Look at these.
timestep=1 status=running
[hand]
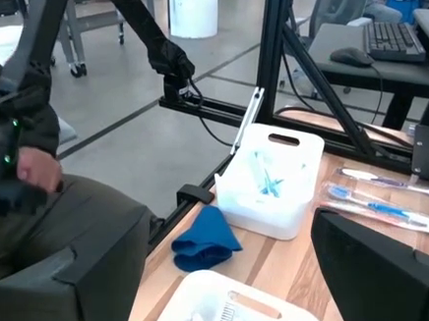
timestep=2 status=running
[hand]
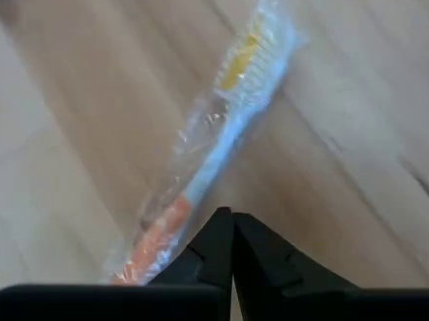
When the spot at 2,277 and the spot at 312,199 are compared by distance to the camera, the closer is the spot at 312,199.
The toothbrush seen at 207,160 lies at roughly 11.0 centimeters from the camera.
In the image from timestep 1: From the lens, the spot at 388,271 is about 6.9 centimeters away.
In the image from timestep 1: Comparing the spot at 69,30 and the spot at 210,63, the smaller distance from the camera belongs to the spot at 69,30.
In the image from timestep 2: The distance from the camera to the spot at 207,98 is 11.2 centimeters.
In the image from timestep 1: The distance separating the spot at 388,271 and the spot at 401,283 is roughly 0.4 centimeters.
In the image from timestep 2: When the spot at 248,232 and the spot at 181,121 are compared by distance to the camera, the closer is the spot at 248,232.
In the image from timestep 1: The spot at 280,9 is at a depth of 57.5 centimeters.
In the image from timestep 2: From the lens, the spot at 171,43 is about 11.6 centimeters away.
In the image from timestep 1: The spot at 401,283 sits 6.6 centimeters from the camera.
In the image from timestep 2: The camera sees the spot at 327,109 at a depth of 10.3 centimeters.
